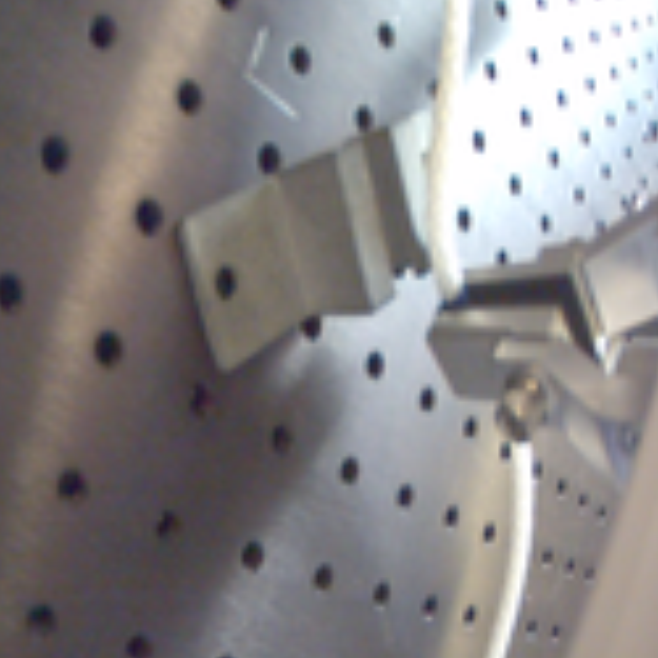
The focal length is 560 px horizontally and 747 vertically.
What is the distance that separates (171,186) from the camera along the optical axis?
123 millimetres

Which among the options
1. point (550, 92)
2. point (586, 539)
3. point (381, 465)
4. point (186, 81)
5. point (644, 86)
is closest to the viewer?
point (186, 81)

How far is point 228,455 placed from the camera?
0.438 ft

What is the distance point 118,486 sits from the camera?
4.59 inches

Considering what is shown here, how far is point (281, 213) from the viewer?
0.450 feet

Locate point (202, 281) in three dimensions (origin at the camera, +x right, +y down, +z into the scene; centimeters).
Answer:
(-2.9, -0.8, 12.5)

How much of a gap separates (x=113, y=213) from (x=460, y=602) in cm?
15.4

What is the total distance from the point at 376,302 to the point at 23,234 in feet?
0.26

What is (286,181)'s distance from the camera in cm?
13.4

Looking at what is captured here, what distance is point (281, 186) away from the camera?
5.35 inches

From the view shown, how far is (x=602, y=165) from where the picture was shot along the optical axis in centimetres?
25.7

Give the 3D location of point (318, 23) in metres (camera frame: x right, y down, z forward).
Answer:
(-0.003, -0.065, 0.147)

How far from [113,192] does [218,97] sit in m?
0.03

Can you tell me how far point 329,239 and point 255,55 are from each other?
43mm

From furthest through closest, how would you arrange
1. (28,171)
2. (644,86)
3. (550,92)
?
(644,86) > (550,92) > (28,171)

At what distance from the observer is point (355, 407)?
158 millimetres

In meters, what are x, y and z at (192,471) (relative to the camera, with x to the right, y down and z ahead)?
(-0.033, 0.025, 0.128)

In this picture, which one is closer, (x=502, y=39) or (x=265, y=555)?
(x=265, y=555)

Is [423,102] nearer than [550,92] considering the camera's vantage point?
Yes

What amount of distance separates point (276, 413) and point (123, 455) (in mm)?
41

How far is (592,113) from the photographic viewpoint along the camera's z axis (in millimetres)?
247

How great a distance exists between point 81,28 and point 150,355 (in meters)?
0.06
